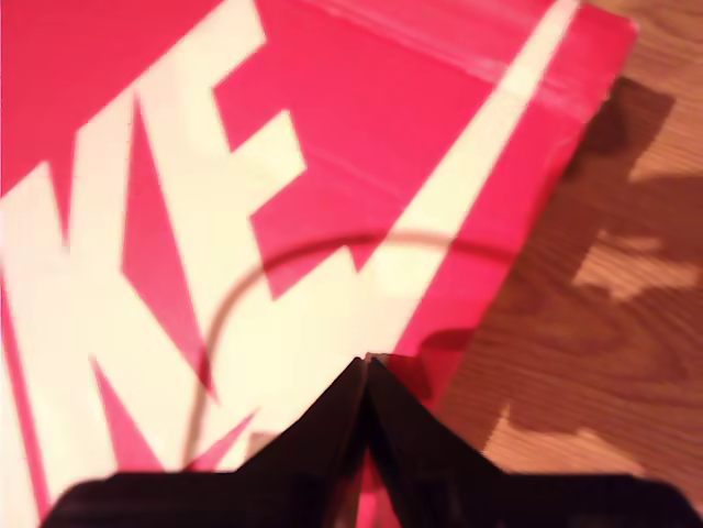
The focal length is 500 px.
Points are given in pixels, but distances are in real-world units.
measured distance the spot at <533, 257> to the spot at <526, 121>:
8.2 centimetres
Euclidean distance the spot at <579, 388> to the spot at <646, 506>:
18.9 centimetres
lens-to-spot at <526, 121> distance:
17.2 centimetres
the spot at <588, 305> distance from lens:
22.9 centimetres
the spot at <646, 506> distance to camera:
5.3 centimetres
